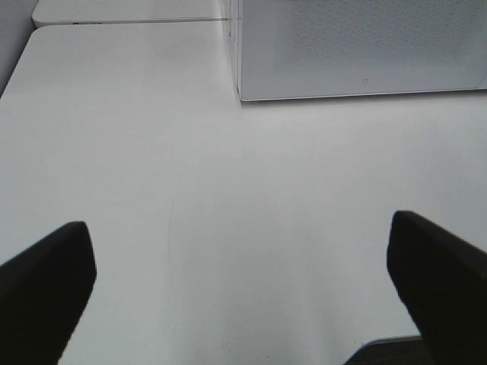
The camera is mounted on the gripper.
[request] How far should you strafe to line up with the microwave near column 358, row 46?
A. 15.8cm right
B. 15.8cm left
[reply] A.
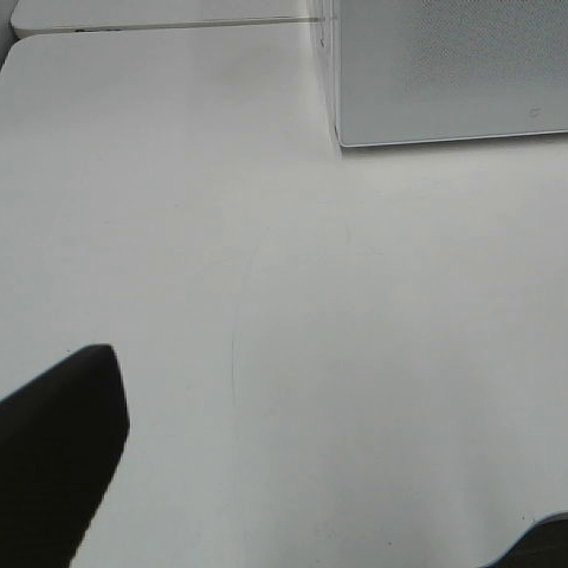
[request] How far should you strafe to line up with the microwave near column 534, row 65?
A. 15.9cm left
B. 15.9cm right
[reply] B.
